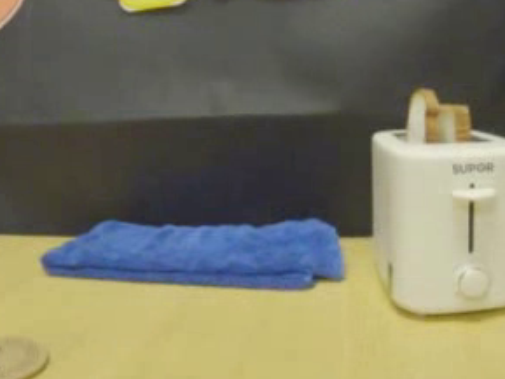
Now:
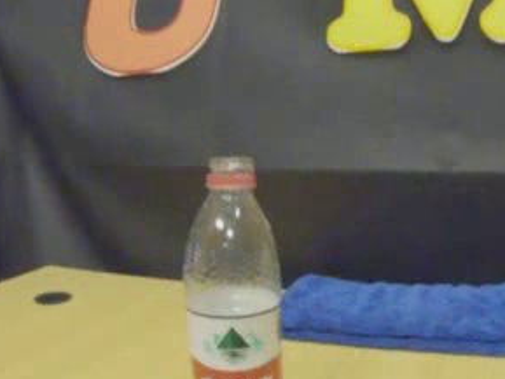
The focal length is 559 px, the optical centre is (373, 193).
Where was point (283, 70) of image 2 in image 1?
[83, 31]
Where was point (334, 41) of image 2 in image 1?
[125, 1]
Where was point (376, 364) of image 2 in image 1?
[137, 296]
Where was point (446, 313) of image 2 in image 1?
[215, 251]
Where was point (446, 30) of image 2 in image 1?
out of view
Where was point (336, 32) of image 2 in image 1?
out of view
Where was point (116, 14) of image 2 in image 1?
out of view
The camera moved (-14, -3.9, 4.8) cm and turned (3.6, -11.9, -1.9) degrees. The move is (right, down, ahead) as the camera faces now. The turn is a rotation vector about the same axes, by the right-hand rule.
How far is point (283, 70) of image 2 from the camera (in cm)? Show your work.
Same point in image 1: (83, 31)
Lens distortion: too large to triangulate
Depth by eye ≈ 75.3 cm
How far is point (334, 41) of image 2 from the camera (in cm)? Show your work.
Same point in image 1: (125, 1)
Lens distortion: too large to triangulate
Depth by eye ≈ 73.3 cm
